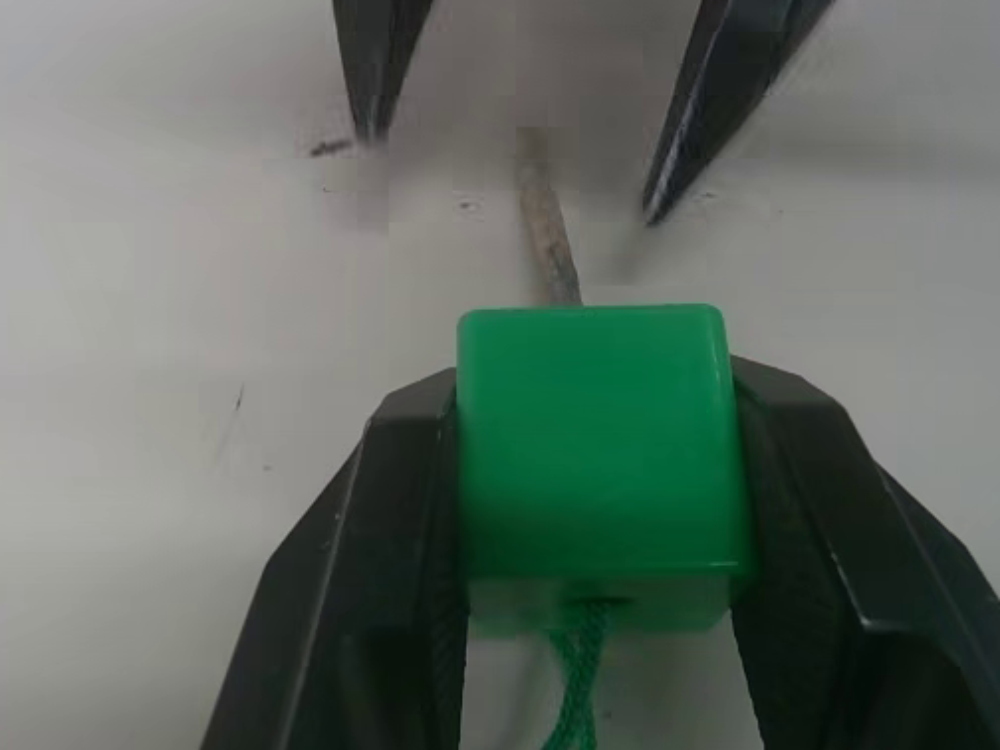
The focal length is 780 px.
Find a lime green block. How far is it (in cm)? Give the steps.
Pixel: (602, 475)
Edge pixels: (600, 309), (608, 600)
Span in pixels = √((608 - 600)² + (600 - 309)²) = 291 px
Actual span ≈ 2.9 cm
Distance = focal length × actual span / span in pixels = 780 × 2.9 / 291 = 7.8 cm
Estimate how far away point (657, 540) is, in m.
0.072
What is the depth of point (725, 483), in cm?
7.4
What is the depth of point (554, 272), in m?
0.116
